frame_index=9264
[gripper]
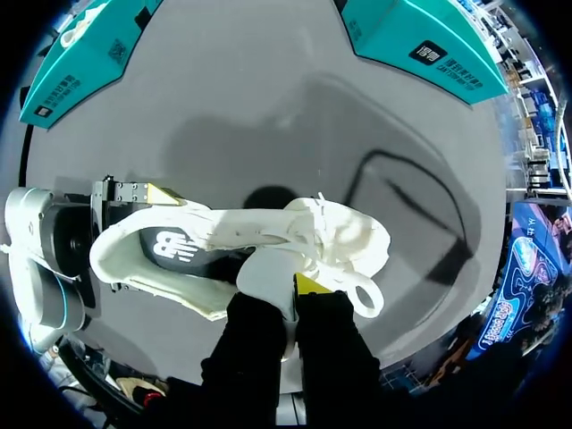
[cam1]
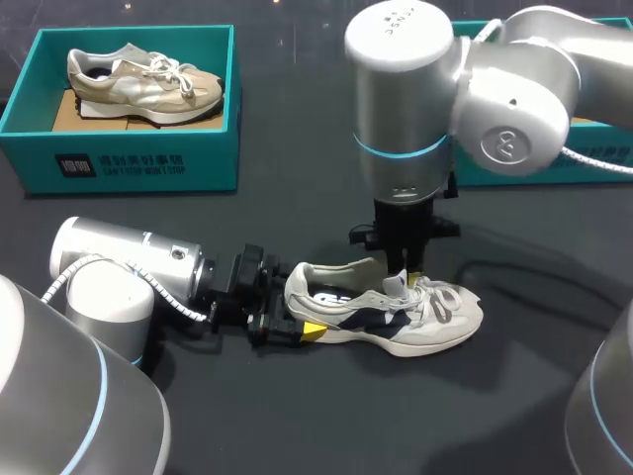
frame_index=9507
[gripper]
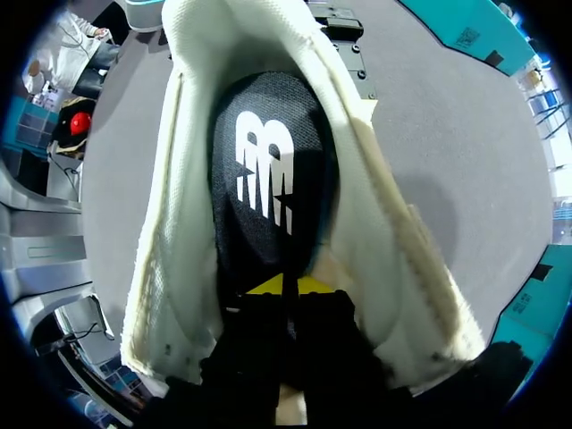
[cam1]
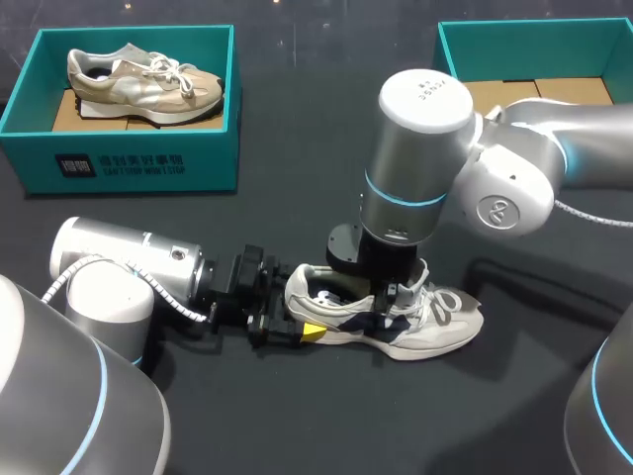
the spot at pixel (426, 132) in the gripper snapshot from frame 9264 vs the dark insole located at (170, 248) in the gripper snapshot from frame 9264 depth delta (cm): 7.9
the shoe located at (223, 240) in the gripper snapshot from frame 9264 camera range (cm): 15.6
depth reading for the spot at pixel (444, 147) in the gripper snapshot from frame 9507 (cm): 12.5
